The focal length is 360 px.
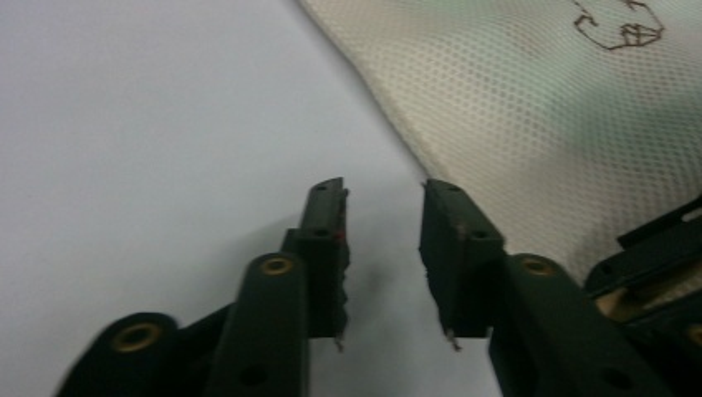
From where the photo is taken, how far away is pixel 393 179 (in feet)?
0.49

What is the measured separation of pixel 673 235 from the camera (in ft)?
0.34

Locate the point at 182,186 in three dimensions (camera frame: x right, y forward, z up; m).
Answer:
(-0.066, 0.141, 0.005)

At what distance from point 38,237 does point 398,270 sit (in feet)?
0.42

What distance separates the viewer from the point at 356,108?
0.550ft

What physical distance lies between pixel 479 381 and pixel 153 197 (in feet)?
0.44

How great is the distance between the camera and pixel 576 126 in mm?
167

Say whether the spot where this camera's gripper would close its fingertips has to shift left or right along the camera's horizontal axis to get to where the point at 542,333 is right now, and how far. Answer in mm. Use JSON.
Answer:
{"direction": "right", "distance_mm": 19}

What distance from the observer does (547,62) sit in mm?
181

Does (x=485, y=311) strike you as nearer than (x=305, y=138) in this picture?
Yes

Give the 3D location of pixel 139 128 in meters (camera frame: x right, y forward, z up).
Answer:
(-0.090, 0.153, 0.030)

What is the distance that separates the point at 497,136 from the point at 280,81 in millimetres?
104

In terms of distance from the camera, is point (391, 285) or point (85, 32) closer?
point (391, 285)

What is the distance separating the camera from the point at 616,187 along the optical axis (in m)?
0.15

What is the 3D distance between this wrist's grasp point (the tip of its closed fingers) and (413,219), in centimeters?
3.4

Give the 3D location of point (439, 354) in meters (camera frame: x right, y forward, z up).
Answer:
(0.029, 0.118, -0.051)

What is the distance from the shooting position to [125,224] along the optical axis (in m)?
0.13

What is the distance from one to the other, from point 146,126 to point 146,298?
0.07 m

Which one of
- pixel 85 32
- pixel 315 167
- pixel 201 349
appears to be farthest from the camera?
pixel 85 32

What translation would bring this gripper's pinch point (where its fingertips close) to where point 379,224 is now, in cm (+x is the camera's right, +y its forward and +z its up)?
(0.1, 2.8, -0.8)

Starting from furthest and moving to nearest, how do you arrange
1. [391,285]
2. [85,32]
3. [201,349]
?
[85,32]
[391,285]
[201,349]

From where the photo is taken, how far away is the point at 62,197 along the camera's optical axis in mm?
134

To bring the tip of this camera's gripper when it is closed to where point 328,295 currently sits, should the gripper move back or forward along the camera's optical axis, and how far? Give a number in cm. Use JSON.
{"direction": "back", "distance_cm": 3.3}

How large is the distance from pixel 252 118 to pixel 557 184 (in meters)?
0.14

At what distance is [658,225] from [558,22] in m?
0.14

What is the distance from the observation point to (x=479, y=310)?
0.249 ft

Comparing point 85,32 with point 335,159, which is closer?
point 335,159
